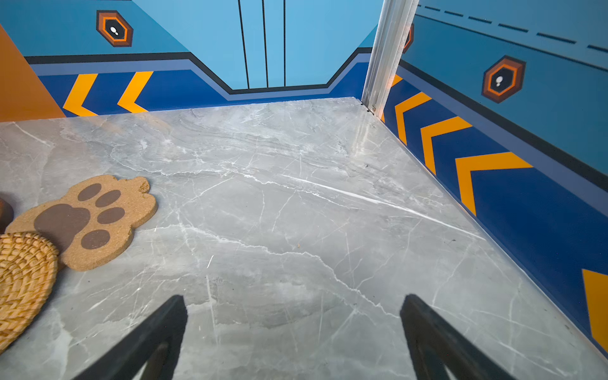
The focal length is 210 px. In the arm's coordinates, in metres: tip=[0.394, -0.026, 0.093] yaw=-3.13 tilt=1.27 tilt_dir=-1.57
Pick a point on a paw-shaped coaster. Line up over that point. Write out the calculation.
Paw-shaped coaster: pixel (87, 222)
Where the gripper would land: (290, 350)
Error right in the picture ≈ -0.203 m
Error up in the picture ≈ 0.098 m
Picture right, in the arm's axes = (cos(yaw), sin(yaw)) = (cos(-3.13), sin(-3.13)) = (-1.000, -0.012)
Picture up, in the arm's axes = (-sin(yaw), cos(yaw)) = (0.012, -1.000)
Move = error right × picture right + error up × picture up = -0.203 × (-1.000, -0.012) + 0.098 × (0.012, -1.000) = (0.204, -0.096) m
Target = tip + move = (0.394, -0.026) + (0.204, -0.096) = (0.598, -0.122) m
Length of the move = √(0.204² + (-0.096)²) = 0.225 m
Lined up already (within 0.02 m)? 0.225 ≥ 0.02, so no
